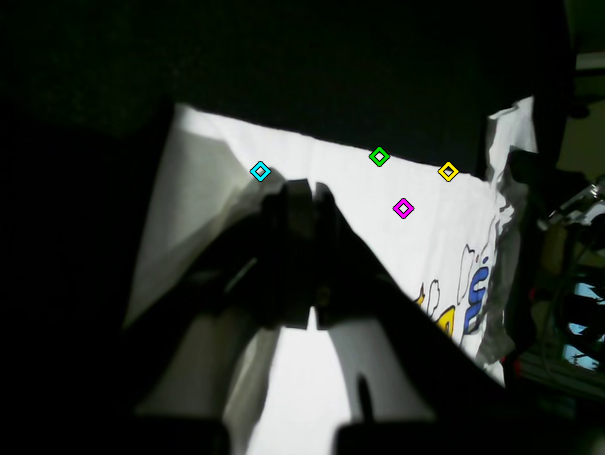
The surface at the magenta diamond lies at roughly 23.6 centimetres from the camera.
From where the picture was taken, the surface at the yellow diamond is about 29.1 centimetres away.
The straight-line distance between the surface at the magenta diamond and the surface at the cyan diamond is 13.2 centimetres.
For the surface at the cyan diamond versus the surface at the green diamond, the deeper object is the surface at the green diamond.
